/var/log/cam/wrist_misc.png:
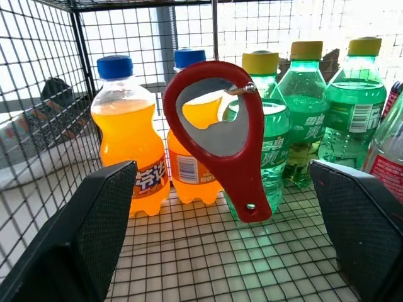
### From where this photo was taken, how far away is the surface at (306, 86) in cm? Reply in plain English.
The distance from the camera to the surface at (306, 86) is 25.7 centimeters.

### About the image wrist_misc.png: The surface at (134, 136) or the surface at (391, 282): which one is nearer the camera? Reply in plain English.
When the surface at (134, 136) and the surface at (391, 282) are compared by distance to the camera, the closer is the surface at (391, 282).

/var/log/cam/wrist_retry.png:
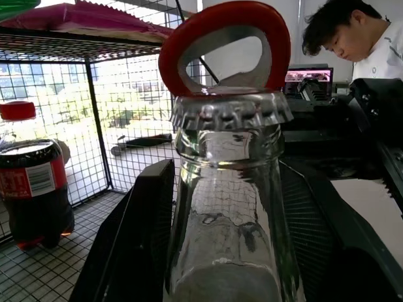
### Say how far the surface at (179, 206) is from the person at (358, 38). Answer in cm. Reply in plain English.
The person at (358, 38) lies at a distance from the surface at (179, 206) of about 118.6 centimeters.

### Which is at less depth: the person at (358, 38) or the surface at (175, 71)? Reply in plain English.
Of the person at (358, 38) and the surface at (175, 71), the one in front from the camera's view is the surface at (175, 71).

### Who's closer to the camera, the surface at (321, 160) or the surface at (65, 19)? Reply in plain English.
From the camera's viewpoint, the closer of the surface at (321, 160) and the surface at (65, 19) is the surface at (321, 160).

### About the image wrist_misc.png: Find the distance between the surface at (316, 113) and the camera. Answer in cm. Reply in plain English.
The range from the camera to the surface at (316, 113) is 25.4 centimeters.

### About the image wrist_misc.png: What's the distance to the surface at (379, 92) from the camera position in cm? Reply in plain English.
Measured from the camera, the surface at (379, 92) is 24.8 centimeters away.

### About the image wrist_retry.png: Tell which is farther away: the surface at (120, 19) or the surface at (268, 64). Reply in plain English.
As for the surface at (120, 19) and the surface at (268, 64), the farther away is the surface at (120, 19).

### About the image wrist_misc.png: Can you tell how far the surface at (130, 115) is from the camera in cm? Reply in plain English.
The depth of the surface at (130, 115) is 21.5 centimeters.

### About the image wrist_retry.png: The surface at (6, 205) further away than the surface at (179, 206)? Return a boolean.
True

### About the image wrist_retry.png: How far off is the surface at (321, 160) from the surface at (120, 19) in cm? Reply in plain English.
Measured point to point, the surface at (120, 19) and the surface at (321, 160) are 16.0 centimeters apart.

